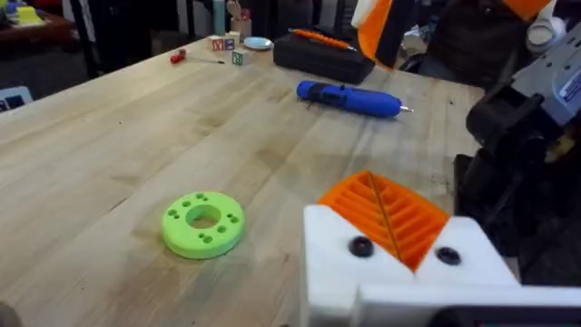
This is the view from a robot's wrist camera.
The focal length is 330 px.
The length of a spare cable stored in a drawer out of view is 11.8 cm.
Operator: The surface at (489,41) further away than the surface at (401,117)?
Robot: Yep
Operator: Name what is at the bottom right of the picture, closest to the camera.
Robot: A white and orange gripper finger
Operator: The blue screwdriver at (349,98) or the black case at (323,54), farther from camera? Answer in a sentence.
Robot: It's the black case.
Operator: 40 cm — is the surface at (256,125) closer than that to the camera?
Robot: Nope
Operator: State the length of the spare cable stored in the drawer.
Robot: 11.8 cm
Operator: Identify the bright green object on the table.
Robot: It is a round, flat ring with a large center hole and several smaller holes.
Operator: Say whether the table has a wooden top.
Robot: Yes, it does.
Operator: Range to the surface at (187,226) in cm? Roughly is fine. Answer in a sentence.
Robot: It's roughly 35 cm from the lens.
